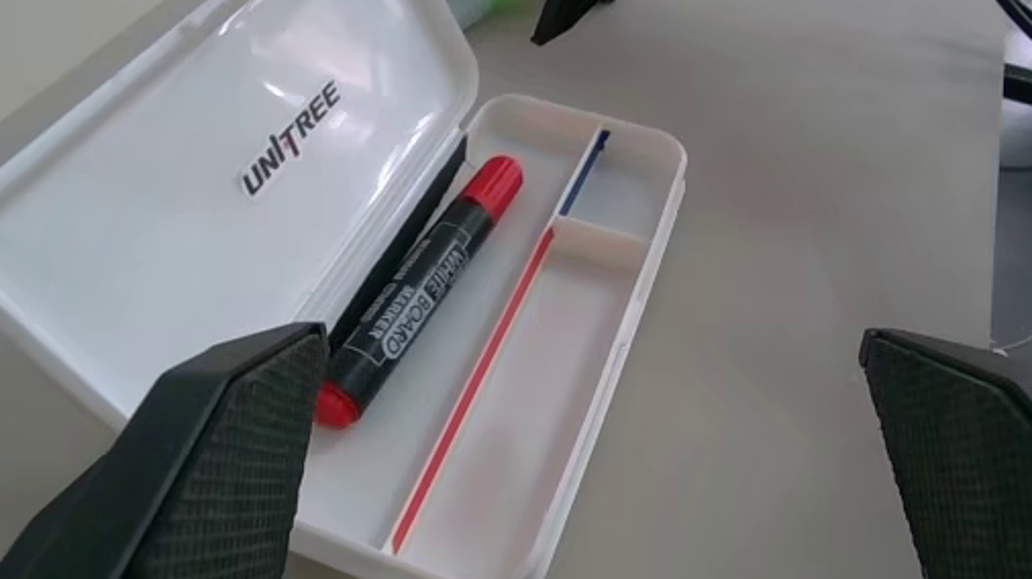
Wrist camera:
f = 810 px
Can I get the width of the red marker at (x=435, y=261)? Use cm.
1.8 centimeters
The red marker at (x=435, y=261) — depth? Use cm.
28.1 centimeters
